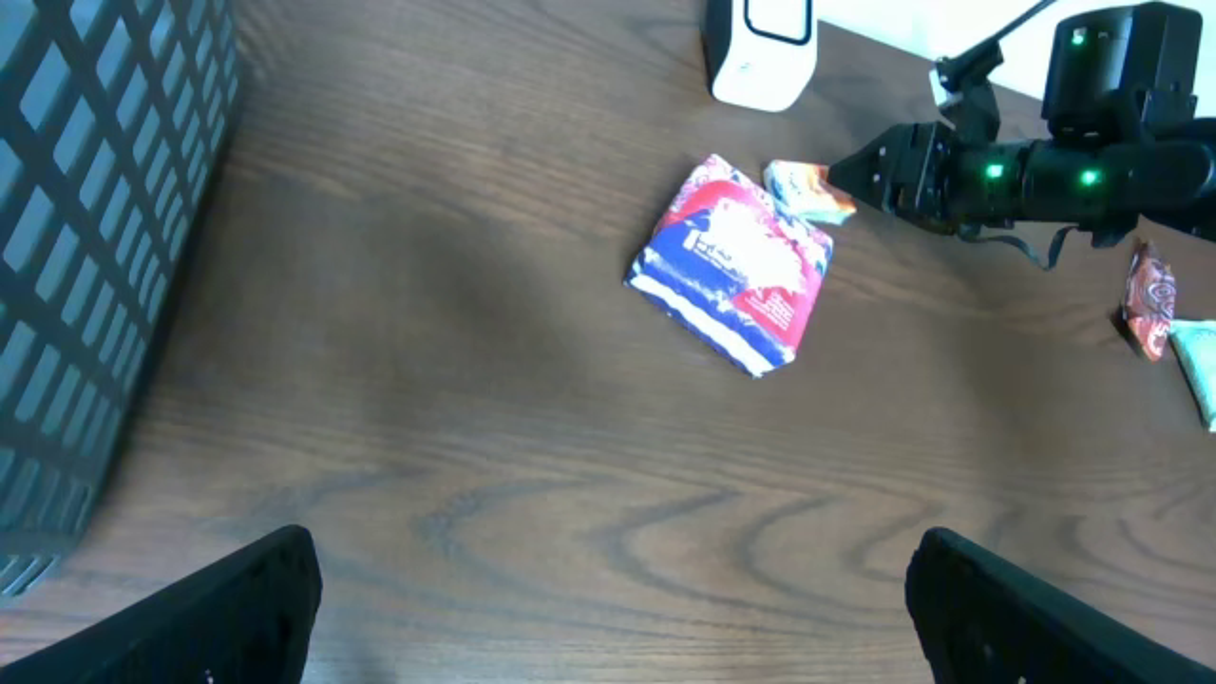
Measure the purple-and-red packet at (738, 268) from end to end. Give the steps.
Physical size ~ 13.0 cm
Edges: (666, 216), (807, 318)
Apparent size = sqrt((807 - 666)**2 + (318 - 216)**2) = 174 px
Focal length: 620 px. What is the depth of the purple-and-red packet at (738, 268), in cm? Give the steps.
Depth = focal length * physical size / apparent size = 620 * 13.0 / 174 = 46.3 cm
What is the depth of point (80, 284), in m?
0.236
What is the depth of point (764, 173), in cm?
56.5
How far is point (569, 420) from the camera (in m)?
0.420
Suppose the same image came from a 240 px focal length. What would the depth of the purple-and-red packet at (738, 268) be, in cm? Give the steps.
Depth = focal length * physical size / apparent size = 240 * 13.0 / 174 = 17.9 cm
